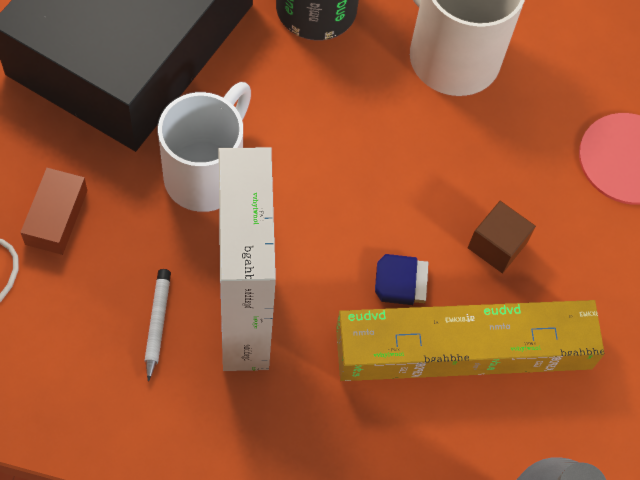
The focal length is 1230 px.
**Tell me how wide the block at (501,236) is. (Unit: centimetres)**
3.9 centimetres.

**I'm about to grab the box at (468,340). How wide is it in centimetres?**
5.5 centimetres.

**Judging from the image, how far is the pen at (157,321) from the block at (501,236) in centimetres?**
28.4 centimetres.

